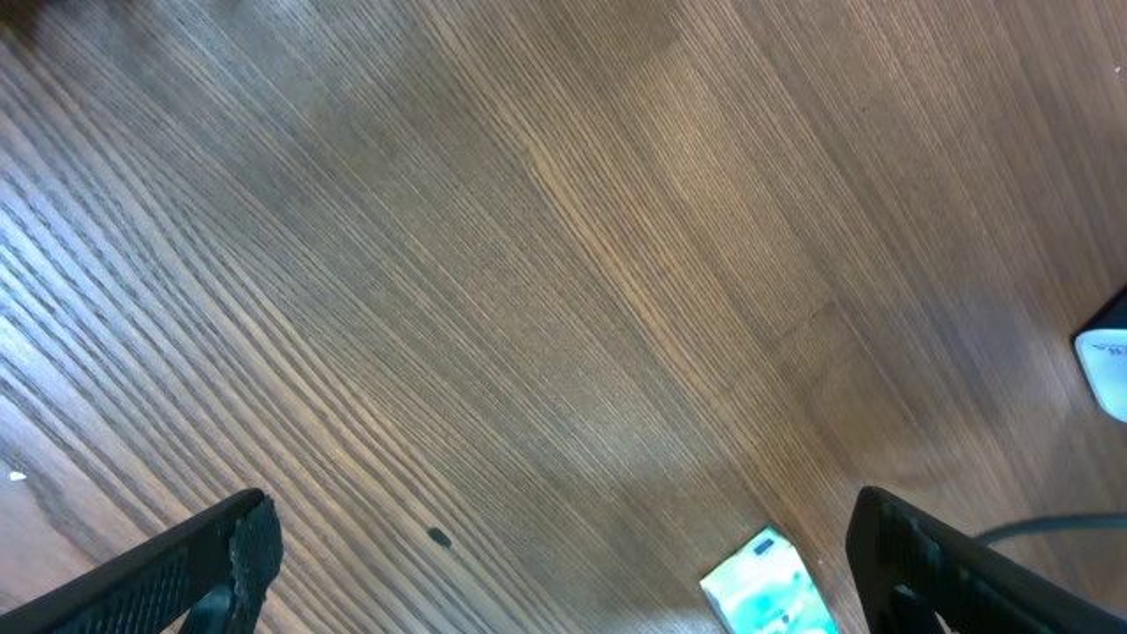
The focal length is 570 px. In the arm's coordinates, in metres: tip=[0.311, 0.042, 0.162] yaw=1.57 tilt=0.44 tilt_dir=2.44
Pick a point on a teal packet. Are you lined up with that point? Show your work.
Teal packet: pixel (761, 590)
Going straight down, the gripper lands at: (449, 346)
Gap right in the picture ≈ 0.162 m
Gap up in the picture ≈ -0.139 m
Picture right, in the arm's axes = (cos(yaw), sin(yaw)) = (cos(1.57), sin(1.57)) = (0.001, 1.000)
Picture up, in the arm's axes = (-sin(yaw), cos(yaw)) = (-1.000, 0.001)
Move = gap right × picture right + gap up × picture up = 0.162 × (0.001, 1.000) + (-0.139) × (-1.000, 0.001) = (0.139, 0.162) m
Target = tip + move = (0.311, 0.042) + (0.139, 0.162) = (0.450, 0.204) m
Distance to move = √(0.139² + 0.162²) = 0.213 m
Lined up (within 0.02 m)? 0.213 ≥ 0.02, so no
